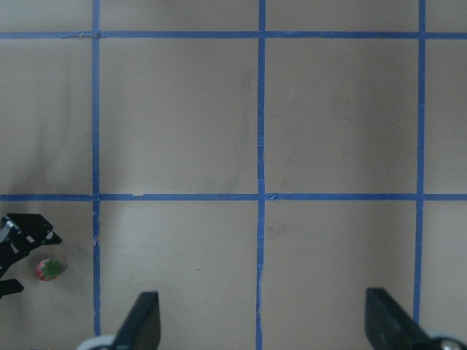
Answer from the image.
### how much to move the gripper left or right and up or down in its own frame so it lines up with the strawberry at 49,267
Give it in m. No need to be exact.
0.28 left / 0.11 down

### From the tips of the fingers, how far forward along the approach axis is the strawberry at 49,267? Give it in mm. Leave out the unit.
306

